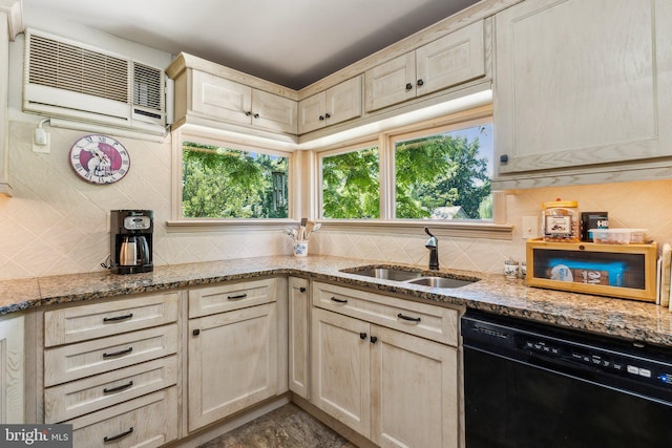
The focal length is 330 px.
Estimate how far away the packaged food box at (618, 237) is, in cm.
130.0
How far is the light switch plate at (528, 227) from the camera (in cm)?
170.6
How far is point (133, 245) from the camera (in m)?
1.888
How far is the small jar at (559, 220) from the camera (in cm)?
145.7
